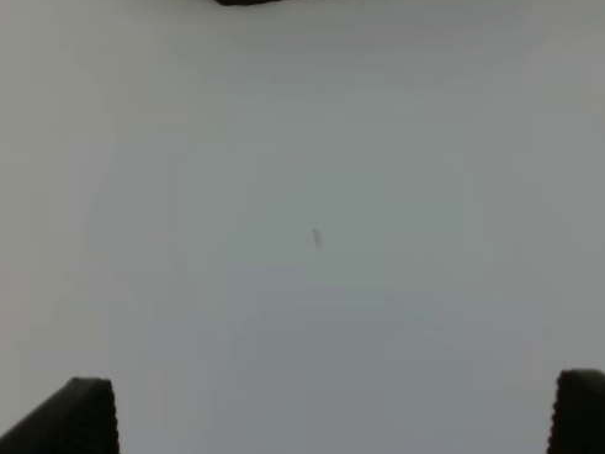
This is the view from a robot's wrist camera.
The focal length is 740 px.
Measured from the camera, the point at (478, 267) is 42.4 cm away.
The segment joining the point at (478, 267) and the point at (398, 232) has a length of 4.9 cm.
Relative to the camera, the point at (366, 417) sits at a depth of 37.7 cm.
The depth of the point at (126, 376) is 38.8 cm.
